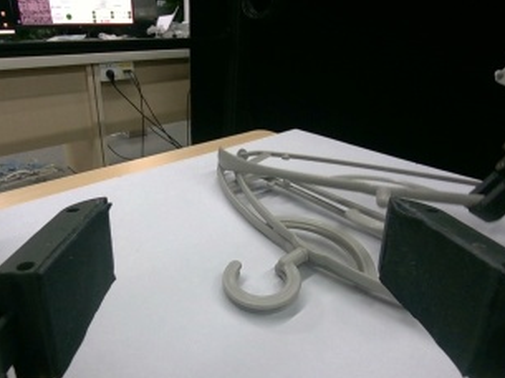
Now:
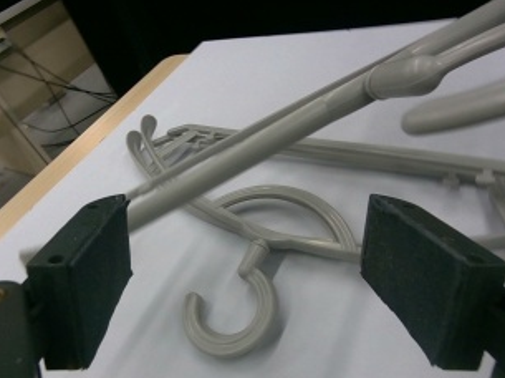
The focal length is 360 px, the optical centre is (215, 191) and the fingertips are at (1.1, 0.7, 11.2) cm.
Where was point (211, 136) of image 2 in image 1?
[283, 182]
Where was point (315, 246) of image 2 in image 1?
[344, 266]
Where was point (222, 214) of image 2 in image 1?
[279, 225]
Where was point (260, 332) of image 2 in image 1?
[281, 303]
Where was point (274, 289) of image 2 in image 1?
[300, 285]
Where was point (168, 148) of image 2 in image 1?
[249, 175]
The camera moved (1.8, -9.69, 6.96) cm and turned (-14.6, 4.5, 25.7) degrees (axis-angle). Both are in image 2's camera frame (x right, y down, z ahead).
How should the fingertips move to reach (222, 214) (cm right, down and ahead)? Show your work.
Match in image 1: (279, 225)
Lens distortion: small
Without the rotation = (279, 225) rotated by (14.6, -4.5, -25.7) degrees = (240, 111)
Disparity in y = 111 - 214 = -103 px
Pixels from centre = 111 - 191 = -80 px
Depth = (focal length · move down - pixels from centre · move ahead) / disparity = (360 · (-9.69) - (-80) · 6.96) / (-103) = (-3488.4 - (-556.8)) / (-103) = -2931.6 / (-103) = 28.5 cm
Right of the camera = (x - centre x) · depth / focal length = (222 - 215) · 28.5 / 360 = 0.6 cm
Down from the camera = (y - centre y) · depth / focal length = (214 - 191) · 28.5 / 360 = 1.8 cm
From the fingertips = (right, down, depth) - fingertips = (0.6, 1.8, 28.5) - (1.1, 0.7, 11.2) = (-0.5, 1.1, 17.3) cm
Would the fingertips close on that exact spot? no
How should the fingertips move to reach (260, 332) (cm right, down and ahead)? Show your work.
Match in image 1: (281, 303)
Lens distortion: small
Without the rotation = (281, 303) rotated by (14.6, -4.5, -25.7) degrees = (271, 179)
Disparity in y = 179 - 332 = -153 px
Pixels from centre = 179 - 191 = -12 px
Depth = (focal length · move down - pixels from centre · move ahead) / disparity = (360 · (-9.69) - (-12) · 6.96) / (-153) = (-3488.4 - (-83.52)) / (-153) = -3404.88 / (-153) = 22.3 cm
Right of the camera = (x - centre x) · depth / focal length = (260 - 215) · 22.3 / 360 = 2.8 cm
Down from the camera = (y - centre y) · depth / focal length = (332 - 191) · 22.3 / 360 = 8.7 cm
From the fingertips = (right, down, depth) - fingertips = (2.8, 8.7, 22.3) - (1.1, 0.7, 11.2) = (1.7, 8.0, 11.1) cm
Would the fingertips close on that exact spot? no
